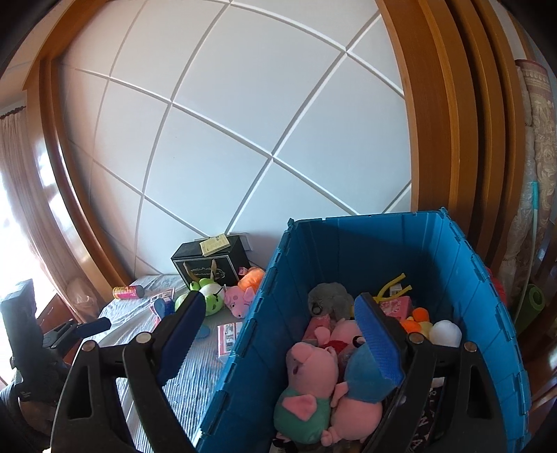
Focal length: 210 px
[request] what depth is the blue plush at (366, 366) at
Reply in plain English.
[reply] Looks like 9.8 inches.
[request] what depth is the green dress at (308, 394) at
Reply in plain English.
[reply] Looks like 10.0 inches.
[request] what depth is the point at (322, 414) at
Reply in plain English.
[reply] Looks like 9.3 inches.
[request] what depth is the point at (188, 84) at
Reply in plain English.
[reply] Looks like 21.4 inches.
